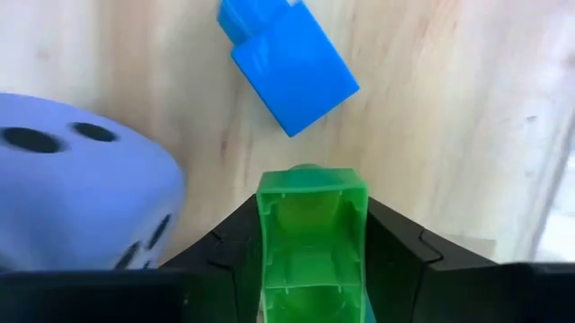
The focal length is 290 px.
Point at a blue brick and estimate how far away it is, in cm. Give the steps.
Pixel: (287, 63)
Edge pixels: (245, 76), (320, 26)
Span in the image = √((320 - 245)² + (76 - 26)²) = 90 px
True span ≈ 3.1 cm
Distance from the camera = focal length · true span / span in the image = 290 · 3.1 / 90 = 10.0 cm
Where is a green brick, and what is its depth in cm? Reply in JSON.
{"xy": [312, 235], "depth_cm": 9.2}
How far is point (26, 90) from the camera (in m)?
0.141
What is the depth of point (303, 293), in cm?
9.1
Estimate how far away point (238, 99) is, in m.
0.137
